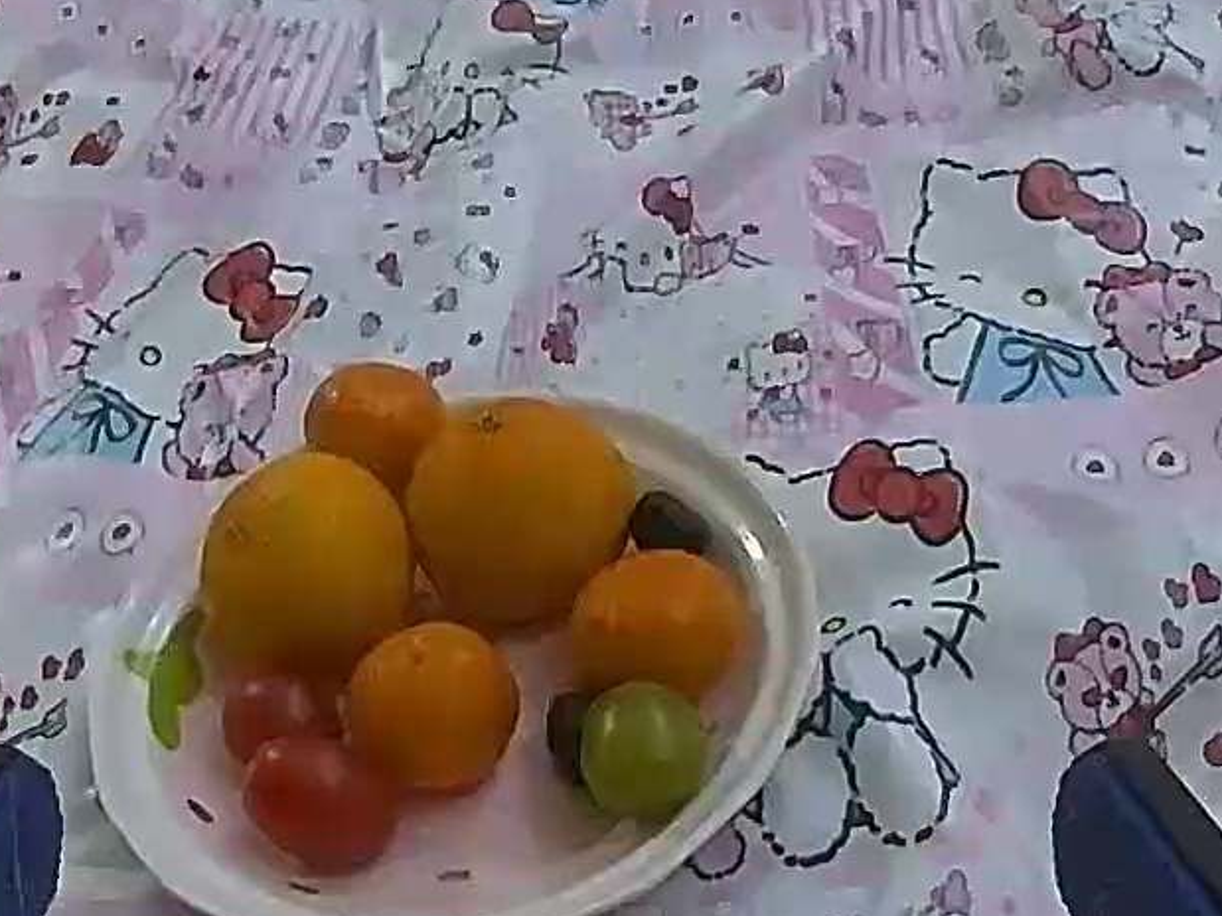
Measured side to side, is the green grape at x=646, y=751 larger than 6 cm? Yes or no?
No

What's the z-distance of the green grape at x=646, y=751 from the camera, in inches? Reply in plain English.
The green grape at x=646, y=751 appears at a camera distance of 10.8 in.

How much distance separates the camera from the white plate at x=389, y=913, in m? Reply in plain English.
Measured from the camera, the white plate at x=389, y=913 is 0.270 m away.

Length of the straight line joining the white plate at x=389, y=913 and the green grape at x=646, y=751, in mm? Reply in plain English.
The Euclidean distance from the white plate at x=389, y=913 to the green grape at x=646, y=751 measures 72 mm.

